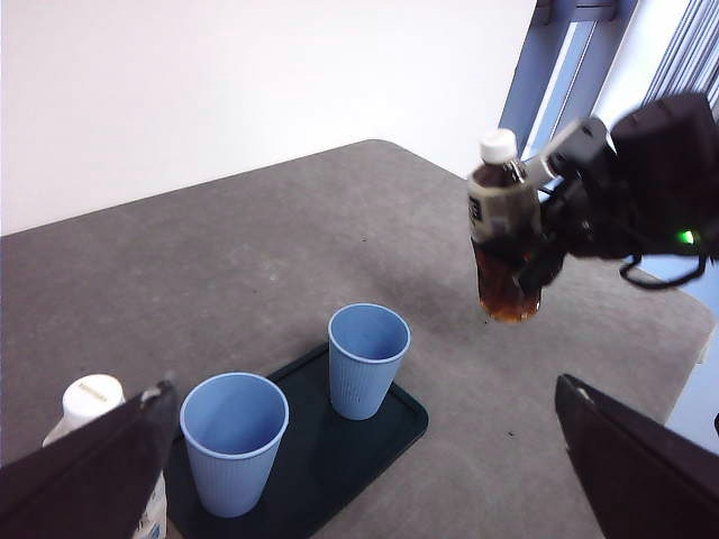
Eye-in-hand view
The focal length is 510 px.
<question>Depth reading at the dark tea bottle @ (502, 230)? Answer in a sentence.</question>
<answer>The depth of the dark tea bottle @ (502, 230) is 48.8 cm.</answer>
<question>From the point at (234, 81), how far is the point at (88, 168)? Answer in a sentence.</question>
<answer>The direct distance between the point at (234, 81) and the point at (88, 168) works out to 27.2 cm.</answer>
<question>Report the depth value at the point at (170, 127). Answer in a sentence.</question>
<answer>The range from the camera to the point at (170, 127) is 81.2 cm.</answer>
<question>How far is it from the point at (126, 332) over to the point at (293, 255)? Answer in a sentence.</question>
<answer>A straight line from the point at (126, 332) to the point at (293, 255) would be 27.1 cm long.</answer>
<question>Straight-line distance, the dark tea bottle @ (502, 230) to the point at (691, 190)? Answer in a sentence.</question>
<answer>distance from the dark tea bottle @ (502, 230) to the point at (691, 190) is roughly 16.1 cm</answer>
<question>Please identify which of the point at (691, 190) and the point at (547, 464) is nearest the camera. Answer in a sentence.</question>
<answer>Weighing the point at (691, 190) against the point at (547, 464) for camera distance, the nearer is the point at (691, 190).</answer>
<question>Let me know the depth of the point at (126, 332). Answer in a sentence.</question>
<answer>The depth of the point at (126, 332) is 60.8 cm.</answer>
